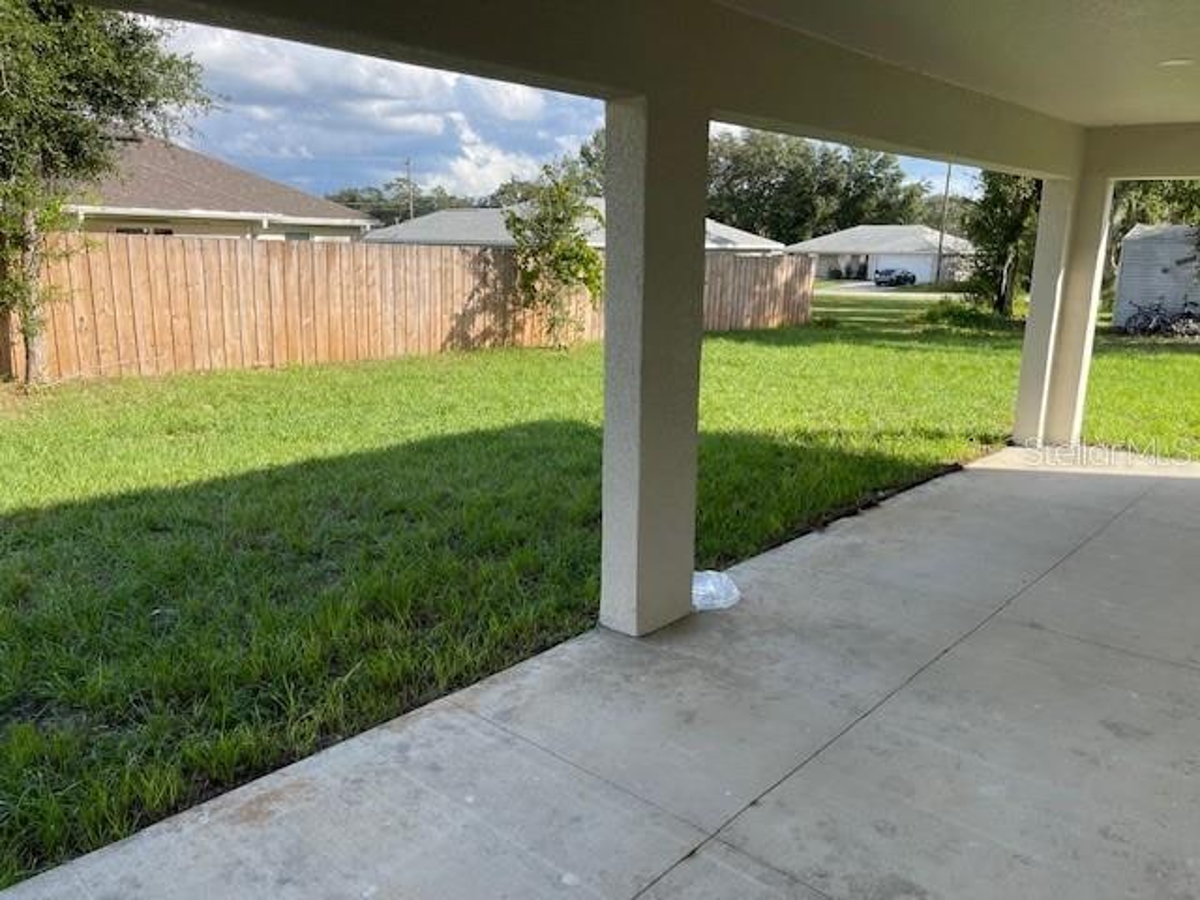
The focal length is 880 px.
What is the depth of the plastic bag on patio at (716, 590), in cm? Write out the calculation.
Edge pixels: (691, 591), (740, 591)
True size ≈ 22.9 cm
Apparent size = 740 - 691 = 49 px
Distance = focal length · true size / apparent size = 880 · 22.9 / 49 = 411.3 cm
